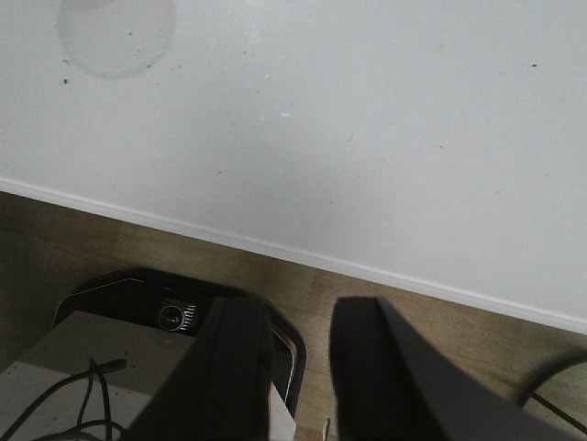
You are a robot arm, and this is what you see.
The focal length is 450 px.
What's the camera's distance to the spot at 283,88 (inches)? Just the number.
13.7
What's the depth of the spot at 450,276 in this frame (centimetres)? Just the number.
33.1
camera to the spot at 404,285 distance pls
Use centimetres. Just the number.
33.3
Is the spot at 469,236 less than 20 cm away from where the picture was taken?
no
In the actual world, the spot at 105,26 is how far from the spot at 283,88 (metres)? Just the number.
0.149
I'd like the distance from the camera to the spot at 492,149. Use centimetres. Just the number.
33.8
